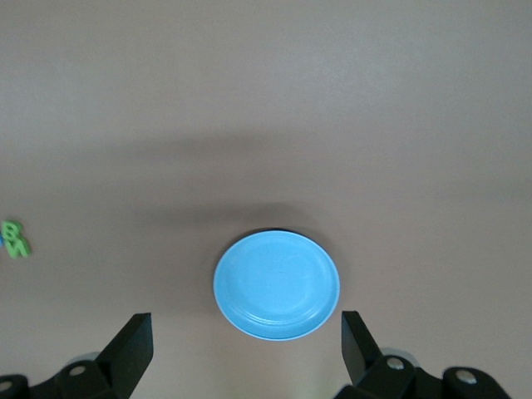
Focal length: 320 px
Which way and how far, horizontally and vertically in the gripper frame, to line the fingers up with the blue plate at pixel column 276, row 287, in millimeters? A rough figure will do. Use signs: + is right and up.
[28, -125]
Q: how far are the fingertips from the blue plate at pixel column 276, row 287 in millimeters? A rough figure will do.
377
